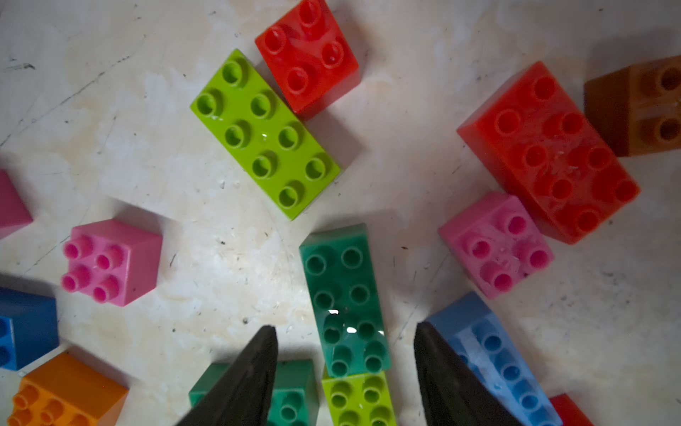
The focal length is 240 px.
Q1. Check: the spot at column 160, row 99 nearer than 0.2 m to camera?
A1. yes

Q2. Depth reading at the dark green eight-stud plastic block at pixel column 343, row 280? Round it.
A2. 0.10 m

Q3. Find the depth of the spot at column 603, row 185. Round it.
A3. 0.09 m

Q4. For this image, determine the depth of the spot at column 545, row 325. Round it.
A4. 0.12 m

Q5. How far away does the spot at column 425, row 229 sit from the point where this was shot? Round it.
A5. 0.12 m

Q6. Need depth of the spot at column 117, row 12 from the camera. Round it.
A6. 0.12 m

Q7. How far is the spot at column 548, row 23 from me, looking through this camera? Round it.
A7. 0.10 m

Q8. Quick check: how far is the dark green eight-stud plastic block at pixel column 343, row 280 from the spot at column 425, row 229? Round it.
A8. 0.05 m

